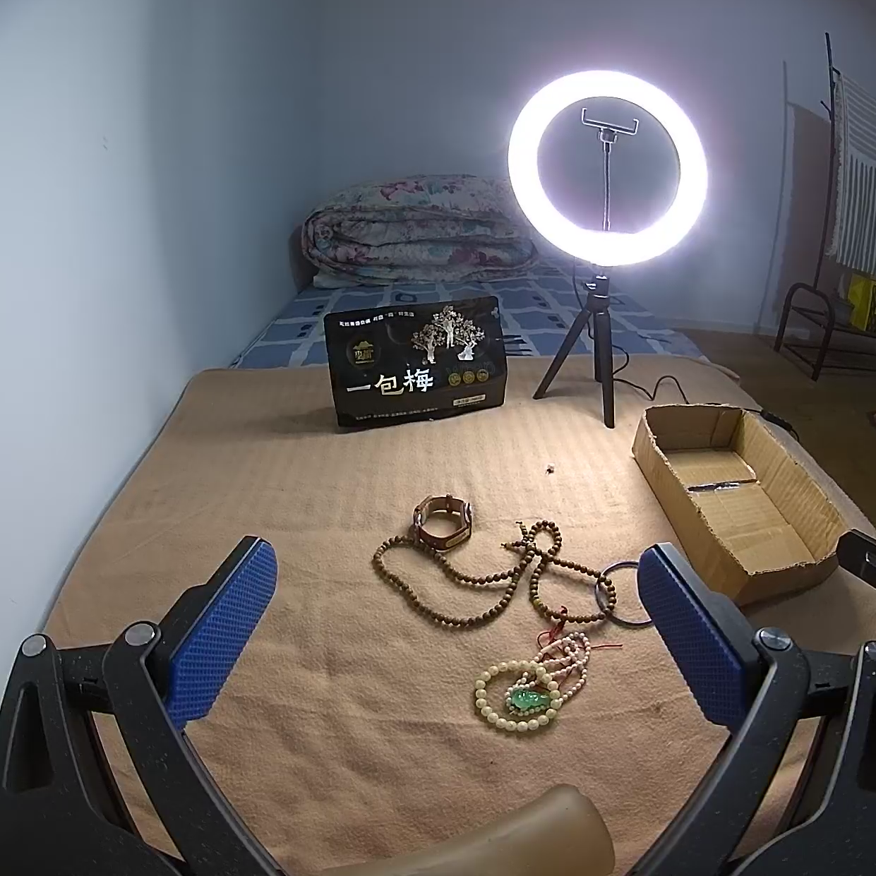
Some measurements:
Operator: With focus locked on the green pendant, does the brown watch sit in front of the focus or behind the focus?
Robot: behind the focus
Operator: In the OpenGL convention, where the camera looks down the negative z axis, which object has a z value nearer to zero, the green pendant or the brown watch?
Robot: the green pendant
